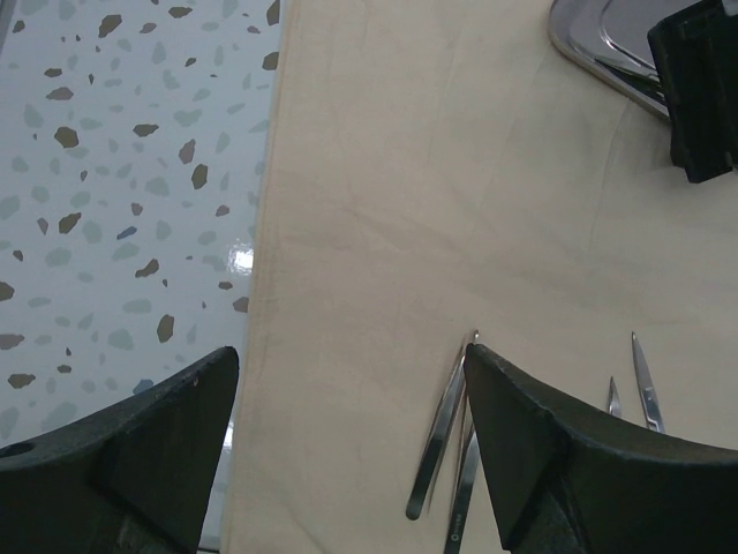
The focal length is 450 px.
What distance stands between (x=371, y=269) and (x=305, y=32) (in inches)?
8.05

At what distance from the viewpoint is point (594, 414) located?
0.286 ft

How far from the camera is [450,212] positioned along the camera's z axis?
13.42 inches

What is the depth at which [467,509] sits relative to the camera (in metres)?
0.306

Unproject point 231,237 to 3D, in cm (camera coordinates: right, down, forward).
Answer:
(-11.0, -3.3, 34.0)

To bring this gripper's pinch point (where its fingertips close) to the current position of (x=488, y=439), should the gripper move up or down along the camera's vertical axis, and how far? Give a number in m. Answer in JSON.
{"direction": "down", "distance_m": 0.018}

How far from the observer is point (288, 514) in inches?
11.97

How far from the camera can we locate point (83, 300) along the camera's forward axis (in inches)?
13.07

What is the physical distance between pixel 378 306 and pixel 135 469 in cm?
25.2

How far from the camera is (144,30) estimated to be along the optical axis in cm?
36.8

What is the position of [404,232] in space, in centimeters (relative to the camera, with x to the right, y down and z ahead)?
(2.1, -3.6, 33.8)

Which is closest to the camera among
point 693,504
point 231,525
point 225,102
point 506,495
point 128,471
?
point 693,504

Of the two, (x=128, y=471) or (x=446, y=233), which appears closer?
(x=128, y=471)

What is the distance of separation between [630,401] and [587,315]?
0.067 m

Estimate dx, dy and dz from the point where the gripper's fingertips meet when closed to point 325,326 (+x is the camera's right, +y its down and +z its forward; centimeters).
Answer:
(-2.9, 0.8, 17.8)

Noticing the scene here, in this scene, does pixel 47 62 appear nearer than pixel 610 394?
No

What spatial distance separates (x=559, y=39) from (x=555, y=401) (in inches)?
14.32

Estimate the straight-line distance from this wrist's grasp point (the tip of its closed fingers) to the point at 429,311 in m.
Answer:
0.187

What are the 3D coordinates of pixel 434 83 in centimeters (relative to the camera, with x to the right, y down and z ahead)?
(4.6, -15.7, 35.8)

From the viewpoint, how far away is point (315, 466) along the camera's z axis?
12.19 inches

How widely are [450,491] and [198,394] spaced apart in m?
0.247

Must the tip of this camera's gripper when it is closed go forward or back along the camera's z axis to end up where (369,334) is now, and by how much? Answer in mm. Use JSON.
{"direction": "forward", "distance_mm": 177}

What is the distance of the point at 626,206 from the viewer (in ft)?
1.128

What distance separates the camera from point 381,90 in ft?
1.170

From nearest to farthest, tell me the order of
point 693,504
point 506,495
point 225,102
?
point 693,504 → point 506,495 → point 225,102

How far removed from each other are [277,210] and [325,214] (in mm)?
37

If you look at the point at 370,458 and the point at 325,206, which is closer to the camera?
the point at 370,458
